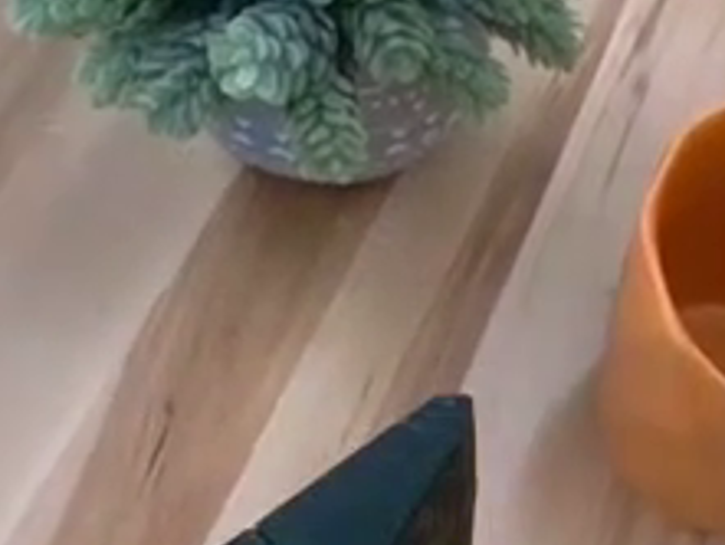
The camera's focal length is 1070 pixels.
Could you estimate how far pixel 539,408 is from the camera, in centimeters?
Roughly 29.6 cm.

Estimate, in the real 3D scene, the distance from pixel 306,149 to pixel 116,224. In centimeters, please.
~9.5 cm

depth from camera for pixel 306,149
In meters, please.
About 0.249 m from the camera.

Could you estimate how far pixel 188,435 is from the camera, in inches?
11.6 in.

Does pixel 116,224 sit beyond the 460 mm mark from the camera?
No

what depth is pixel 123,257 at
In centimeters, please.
Maybe 31.9 cm.

